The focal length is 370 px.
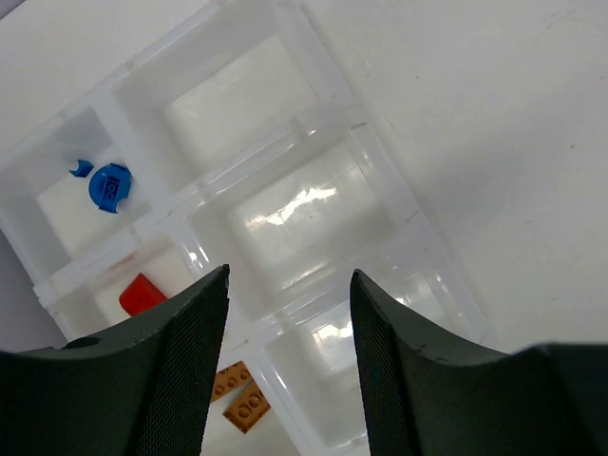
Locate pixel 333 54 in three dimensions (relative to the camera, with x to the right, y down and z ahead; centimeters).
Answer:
(3.0, -16.8, 35.3)

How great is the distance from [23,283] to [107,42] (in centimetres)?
27.0

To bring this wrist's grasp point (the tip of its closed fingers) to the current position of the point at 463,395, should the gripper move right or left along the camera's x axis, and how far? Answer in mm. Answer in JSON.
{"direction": "right", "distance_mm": 28}

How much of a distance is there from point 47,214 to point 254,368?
283 millimetres

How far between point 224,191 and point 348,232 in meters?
0.130

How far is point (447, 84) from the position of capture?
0.344m

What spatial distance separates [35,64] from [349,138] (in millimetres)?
340

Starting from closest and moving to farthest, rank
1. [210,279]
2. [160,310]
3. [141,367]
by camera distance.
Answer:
[141,367] → [160,310] → [210,279]

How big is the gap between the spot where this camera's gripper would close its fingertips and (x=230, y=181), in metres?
0.162

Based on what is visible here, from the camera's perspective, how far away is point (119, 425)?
0.217 ft

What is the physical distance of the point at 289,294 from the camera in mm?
368

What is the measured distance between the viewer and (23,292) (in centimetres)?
39.0

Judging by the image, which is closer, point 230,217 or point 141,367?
point 141,367

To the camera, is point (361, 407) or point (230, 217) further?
point (230, 217)

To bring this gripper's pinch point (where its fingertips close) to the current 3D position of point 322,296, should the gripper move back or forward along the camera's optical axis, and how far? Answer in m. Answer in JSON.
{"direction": "forward", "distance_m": 0.144}

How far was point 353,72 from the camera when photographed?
13.87 inches

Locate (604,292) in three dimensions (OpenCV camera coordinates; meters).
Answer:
(0.282, 0.058, 0.343)

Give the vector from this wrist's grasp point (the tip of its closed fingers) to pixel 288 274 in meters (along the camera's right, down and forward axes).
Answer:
(-0.008, 0.026, 0.223)

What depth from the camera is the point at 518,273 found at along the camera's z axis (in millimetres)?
350

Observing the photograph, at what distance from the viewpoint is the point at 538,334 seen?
0.353 m

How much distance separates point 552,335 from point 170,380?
0.383m

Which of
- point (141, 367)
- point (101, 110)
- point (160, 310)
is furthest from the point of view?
point (101, 110)

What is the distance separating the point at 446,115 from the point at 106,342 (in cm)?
34.8

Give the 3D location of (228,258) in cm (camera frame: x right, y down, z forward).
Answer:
(-6.6, 2.5, 33.2)

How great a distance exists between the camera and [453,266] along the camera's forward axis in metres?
0.325

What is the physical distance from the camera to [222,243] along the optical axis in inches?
13.31

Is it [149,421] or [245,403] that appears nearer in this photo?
[149,421]
